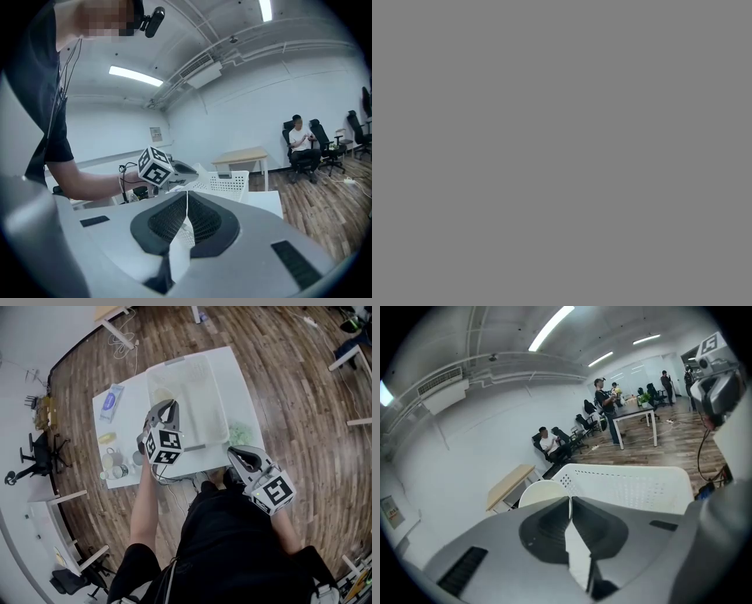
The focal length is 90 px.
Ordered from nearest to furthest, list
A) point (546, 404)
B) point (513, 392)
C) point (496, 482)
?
point (496, 482)
point (513, 392)
point (546, 404)

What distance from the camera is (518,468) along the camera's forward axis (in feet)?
5.886

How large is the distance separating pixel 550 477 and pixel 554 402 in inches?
103.97

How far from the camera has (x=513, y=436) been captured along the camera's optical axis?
2.017 metres

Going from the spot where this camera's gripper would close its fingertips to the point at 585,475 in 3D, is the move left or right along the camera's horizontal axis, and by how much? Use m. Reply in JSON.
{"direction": "right", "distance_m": 0.057}

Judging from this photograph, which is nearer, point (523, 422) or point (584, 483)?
point (584, 483)

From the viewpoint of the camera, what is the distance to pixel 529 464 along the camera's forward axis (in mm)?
2256

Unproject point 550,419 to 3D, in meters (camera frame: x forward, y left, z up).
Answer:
(2.840, 0.560, 1.168)

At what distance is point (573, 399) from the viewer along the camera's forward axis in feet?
12.115

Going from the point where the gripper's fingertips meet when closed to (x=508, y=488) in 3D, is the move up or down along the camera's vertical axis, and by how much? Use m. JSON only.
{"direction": "down", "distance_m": 0.446}

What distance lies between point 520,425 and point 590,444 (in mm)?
2298

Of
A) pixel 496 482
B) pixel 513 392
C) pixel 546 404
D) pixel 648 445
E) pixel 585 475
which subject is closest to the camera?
pixel 585 475

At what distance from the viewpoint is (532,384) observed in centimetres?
237.8

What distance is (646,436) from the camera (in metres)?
1.671

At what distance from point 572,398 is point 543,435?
8.985 feet

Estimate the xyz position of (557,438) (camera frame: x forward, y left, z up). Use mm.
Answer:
(2396, 279, 436)

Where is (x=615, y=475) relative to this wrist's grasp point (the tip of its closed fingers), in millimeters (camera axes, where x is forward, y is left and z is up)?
(111, -123, -8)

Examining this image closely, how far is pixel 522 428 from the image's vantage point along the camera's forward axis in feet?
7.156

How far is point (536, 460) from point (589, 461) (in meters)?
1.472

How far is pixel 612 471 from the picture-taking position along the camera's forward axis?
0.718 ft

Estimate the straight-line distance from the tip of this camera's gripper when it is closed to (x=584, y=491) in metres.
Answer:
0.286

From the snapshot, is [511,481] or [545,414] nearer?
[511,481]

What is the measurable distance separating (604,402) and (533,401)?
2.097 m

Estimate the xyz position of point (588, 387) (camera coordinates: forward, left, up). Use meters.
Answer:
(4.258, -1.223, 3.851)

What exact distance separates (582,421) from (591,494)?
374.5 centimetres

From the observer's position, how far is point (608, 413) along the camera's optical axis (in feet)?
5.833

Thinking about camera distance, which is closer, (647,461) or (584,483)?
(584,483)
